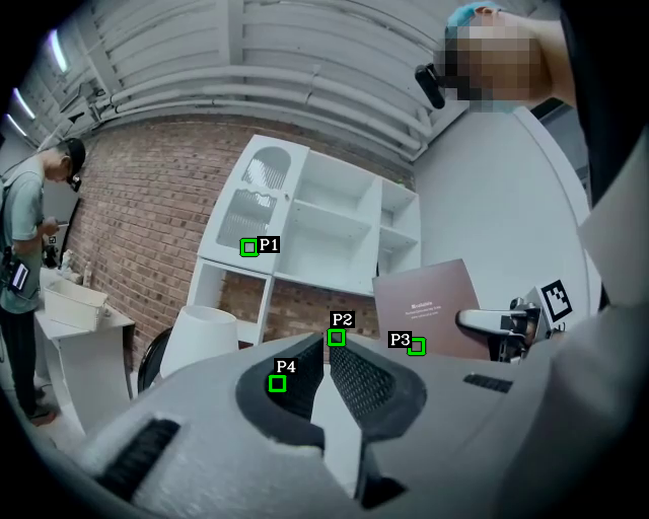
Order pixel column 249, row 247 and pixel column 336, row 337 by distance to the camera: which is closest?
Pixel column 336, row 337

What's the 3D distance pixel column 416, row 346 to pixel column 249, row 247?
56.4 centimeters

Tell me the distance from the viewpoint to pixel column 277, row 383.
5.8 centimeters

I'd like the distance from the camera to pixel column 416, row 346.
18.0 centimeters

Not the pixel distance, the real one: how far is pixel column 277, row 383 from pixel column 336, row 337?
5.2 centimeters

